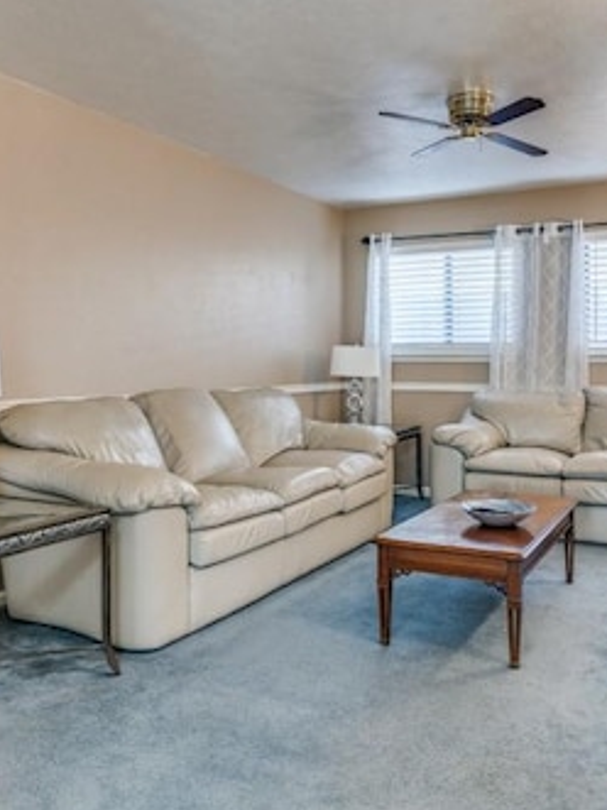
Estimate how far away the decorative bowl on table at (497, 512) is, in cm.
330.7
